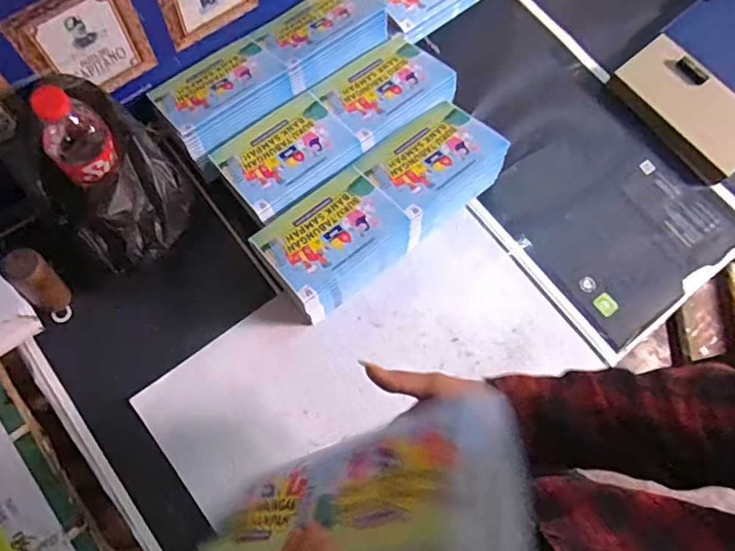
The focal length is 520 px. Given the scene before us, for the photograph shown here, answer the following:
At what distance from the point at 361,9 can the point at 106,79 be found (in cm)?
32.9

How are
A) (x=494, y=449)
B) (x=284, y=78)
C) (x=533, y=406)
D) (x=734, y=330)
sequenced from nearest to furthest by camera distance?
(x=494, y=449) < (x=533, y=406) < (x=284, y=78) < (x=734, y=330)

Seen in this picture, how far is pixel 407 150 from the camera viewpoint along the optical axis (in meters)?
0.634

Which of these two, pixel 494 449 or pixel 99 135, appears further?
pixel 99 135

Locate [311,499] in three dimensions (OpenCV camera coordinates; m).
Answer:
(-0.043, 0.172, 0.394)

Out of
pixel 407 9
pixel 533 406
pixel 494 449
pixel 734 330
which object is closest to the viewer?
pixel 494 449

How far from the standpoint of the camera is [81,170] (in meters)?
0.520

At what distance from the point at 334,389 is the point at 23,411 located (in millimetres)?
349

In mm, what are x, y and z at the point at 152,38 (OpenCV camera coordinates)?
(-249, -274, 579)

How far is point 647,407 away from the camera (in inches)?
15.27

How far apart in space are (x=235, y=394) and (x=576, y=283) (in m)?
0.452

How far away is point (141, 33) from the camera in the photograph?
0.565 meters

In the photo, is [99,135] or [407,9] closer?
[99,135]

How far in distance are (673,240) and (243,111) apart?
1.922 ft

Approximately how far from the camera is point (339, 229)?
23.09 inches

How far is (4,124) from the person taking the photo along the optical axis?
535 mm

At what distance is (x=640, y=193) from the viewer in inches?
28.91

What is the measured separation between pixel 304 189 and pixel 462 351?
27.6 cm

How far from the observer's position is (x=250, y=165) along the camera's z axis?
2.004 ft

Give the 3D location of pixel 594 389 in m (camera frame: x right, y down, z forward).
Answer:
(0.173, 0.088, 0.410)

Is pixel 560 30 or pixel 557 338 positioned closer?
pixel 557 338

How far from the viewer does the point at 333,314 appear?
0.635 m

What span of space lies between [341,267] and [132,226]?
0.773ft
